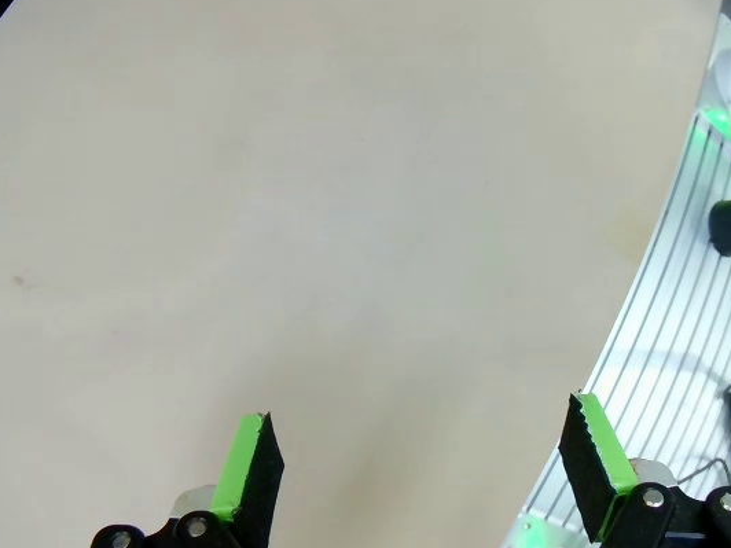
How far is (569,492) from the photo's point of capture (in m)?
0.520

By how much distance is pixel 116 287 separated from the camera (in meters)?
0.333

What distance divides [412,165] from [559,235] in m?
0.133

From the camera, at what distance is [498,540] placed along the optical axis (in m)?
0.363

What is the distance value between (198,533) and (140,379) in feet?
0.904

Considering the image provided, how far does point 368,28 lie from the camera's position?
14.60 inches

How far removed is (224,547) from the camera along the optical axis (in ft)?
0.280

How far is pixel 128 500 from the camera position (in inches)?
12.72

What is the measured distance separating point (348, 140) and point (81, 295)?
0.755ft

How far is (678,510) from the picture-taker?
8.3 cm

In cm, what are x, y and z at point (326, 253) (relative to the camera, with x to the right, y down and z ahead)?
(-2.8, -1.5, 35.6)

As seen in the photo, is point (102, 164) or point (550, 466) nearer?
point (102, 164)

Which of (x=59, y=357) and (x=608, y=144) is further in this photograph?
(x=608, y=144)

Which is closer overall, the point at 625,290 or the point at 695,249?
the point at 625,290

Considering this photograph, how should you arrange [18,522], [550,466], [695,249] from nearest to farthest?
[18,522] → [550,466] → [695,249]

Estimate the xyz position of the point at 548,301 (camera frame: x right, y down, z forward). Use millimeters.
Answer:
(146, 21, 380)

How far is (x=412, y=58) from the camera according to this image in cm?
37.4

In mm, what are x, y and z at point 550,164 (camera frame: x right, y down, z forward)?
(152, -92, 387)

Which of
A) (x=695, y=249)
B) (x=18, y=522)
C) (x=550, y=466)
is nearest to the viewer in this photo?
(x=18, y=522)

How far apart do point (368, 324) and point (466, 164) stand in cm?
14.5

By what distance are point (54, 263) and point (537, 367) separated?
0.385 meters

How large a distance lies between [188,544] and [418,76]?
0.366 m

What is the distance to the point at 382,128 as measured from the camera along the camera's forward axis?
1.205ft
